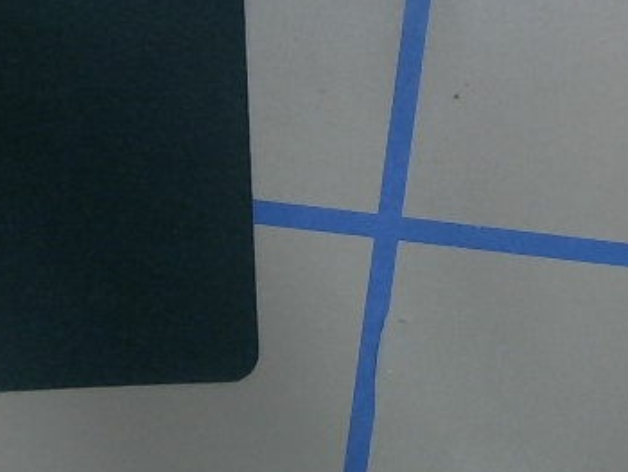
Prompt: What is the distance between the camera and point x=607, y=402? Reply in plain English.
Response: The range from the camera to point x=607, y=402 is 34.8 centimeters.

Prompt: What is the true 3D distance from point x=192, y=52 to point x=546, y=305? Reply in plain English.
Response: As the crow flies, point x=192, y=52 to point x=546, y=305 is 17.8 centimeters.

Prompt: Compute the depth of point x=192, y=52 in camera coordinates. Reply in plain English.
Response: The camera sees point x=192, y=52 at a depth of 33.0 centimeters.

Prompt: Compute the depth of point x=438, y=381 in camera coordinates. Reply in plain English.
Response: The depth at point x=438, y=381 is 34.6 centimeters.

